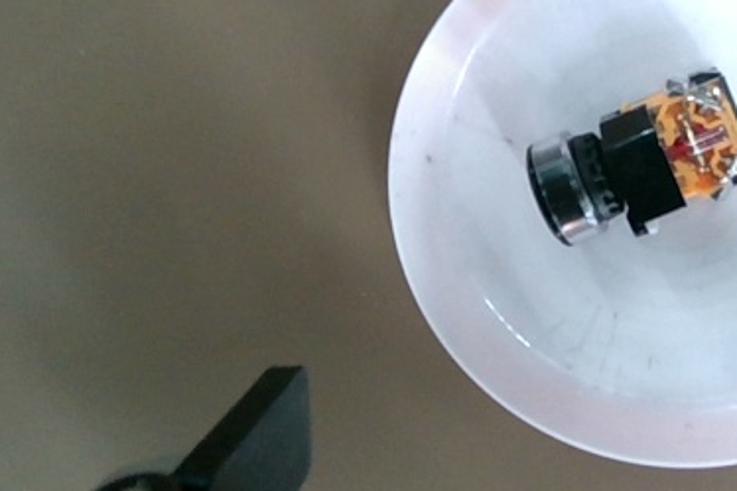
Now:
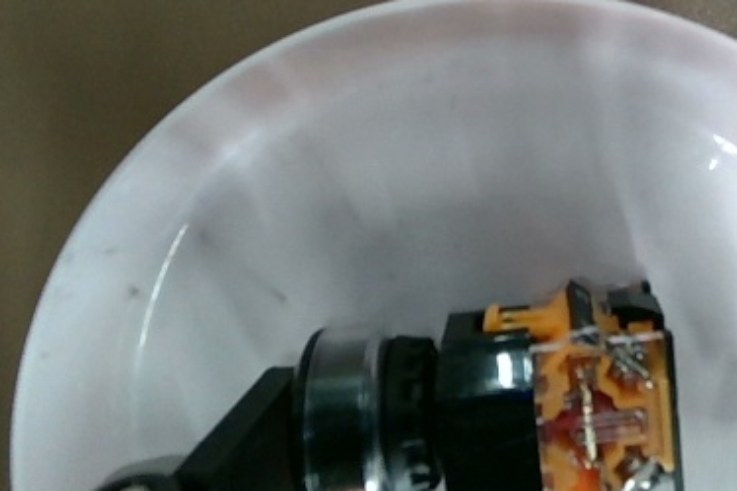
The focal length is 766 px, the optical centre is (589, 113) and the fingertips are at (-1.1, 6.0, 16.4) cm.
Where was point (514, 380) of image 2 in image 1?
[644, 129]
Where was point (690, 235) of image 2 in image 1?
[734, 30]
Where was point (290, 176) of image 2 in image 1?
[493, 68]
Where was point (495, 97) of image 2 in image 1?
out of view
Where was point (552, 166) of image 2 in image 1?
[638, 16]
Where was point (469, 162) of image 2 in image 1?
[590, 28]
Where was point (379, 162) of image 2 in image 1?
[539, 45]
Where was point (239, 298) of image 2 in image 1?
[486, 148]
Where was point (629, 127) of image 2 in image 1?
out of view
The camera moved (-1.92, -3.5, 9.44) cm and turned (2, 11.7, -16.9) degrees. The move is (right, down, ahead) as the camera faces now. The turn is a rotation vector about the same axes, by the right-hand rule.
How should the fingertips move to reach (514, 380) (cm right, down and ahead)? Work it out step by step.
Match in image 1: (644, 129)
Lens distortion: small
Without the rotation = (644, 129) rotated by (-2, -11.7, 16.9) degrees = (478, 148)
Shift in y = 148 − 380 = -232 px
Pixels from centre = 148 − 113 = 35 px
Depth = (focal length × move down − pixels from centre × move ahead) ÷ shift = (766 × (-3.5) − 35 × 9.44) ÷ (-232) = (-2681 − 330.4) ÷ (-232) = -3011.4 ÷ (-232) = 13.0 cm
Right of the camera = (x − centre x) × depth ÷ focal length = (514 − 589) × 13.0 ÷ 766 = -1.3 cm
Down from the camera = (y − centre y) × depth ÷ focal length = (380 − 113) × 13.0 ÷ 766 = 4.5 cm
From the fingertips = (right, down, depth) − fingertips = (-1.3, 4.5, 13.0) − (-1.1, 6.0, 16.4) = (-0.2, -1.5, -3.4) cm
Between the fingers? no
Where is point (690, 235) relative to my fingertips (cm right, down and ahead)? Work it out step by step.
Match in image 1: (734, 30)
Lens distortion: small
Without the rotation = (734, 30) rotated by (-2, -11.7, 16.9) degrees = (591, 80)
Shift in y = 80 − 235 = -155 px
Pixels from centre = 80 − 113 = -33 px
Depth = (focal length × move down − pixels from centre × move ahead) ÷ shift = (766 × (-3.5) − (-33) × 9.44) ÷ (-155) = (-2681 − (-311.52)) ÷ (-155) = -2369.48 ÷ (-155) = 15.3 cm
Right of the camera = (x − centre x) × depth ÷ focal length = (690 − 589) × 15.3 ÷ 766 = 2.0 cm
Down from the camera = (y − centre y) × depth ÷ focal length = (235 − 113) × 15.3 ÷ 766 = 2.4 cm
From the fingertips = (right, down, depth) − fingertips = (2.0, 2.4, 15.3) − (-1.1, 6.0, 16.4) = (3.1, -3.6, -1.1) cm
Between the fingers? no
